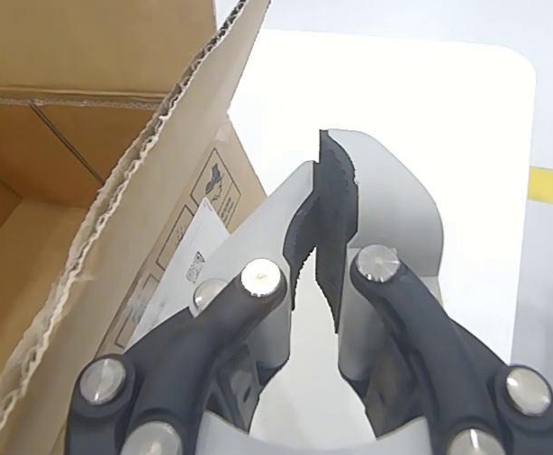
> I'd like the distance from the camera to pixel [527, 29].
~124.8 centimeters
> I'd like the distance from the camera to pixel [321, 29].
~147.8 centimeters
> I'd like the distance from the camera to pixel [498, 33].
~126.7 centimeters
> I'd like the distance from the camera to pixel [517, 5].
~130.9 centimeters
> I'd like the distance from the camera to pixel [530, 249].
~92.6 centimeters
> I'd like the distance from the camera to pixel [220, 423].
~7.0 centimeters
